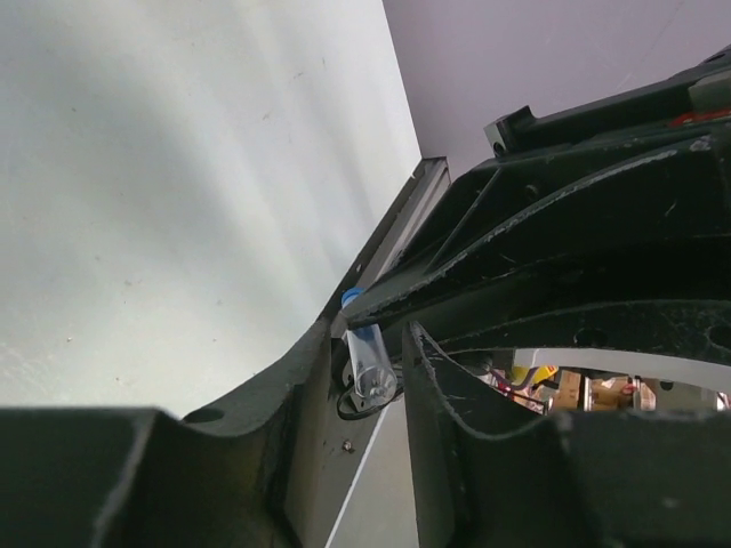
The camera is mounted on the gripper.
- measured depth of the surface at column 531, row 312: 14.3 centimeters
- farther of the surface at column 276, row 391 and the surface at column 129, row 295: The surface at column 129, row 295
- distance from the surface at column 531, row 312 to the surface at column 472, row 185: 5.9 centimeters
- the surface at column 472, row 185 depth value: 17.6 centimeters
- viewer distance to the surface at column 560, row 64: 53.9 centimeters
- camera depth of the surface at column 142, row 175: 24.1 centimeters
